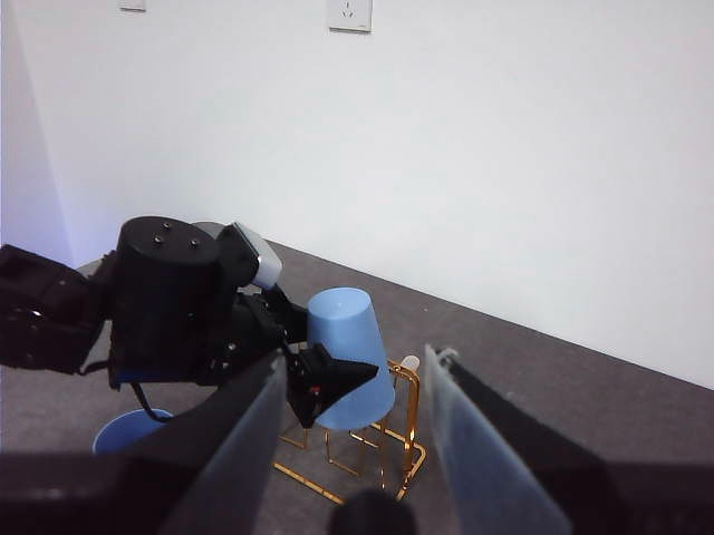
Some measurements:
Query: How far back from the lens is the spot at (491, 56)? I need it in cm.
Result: Roughly 76.1 cm from the viewpoint.
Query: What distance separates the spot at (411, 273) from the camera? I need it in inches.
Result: Depth: 39.4 in.
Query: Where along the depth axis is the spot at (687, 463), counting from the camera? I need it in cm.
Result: Roughly 66.4 cm.
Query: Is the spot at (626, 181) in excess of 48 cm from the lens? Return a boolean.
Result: True
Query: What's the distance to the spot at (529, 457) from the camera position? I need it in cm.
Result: I'd estimate 8.1 cm.
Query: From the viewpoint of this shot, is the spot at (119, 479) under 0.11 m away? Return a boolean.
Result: True
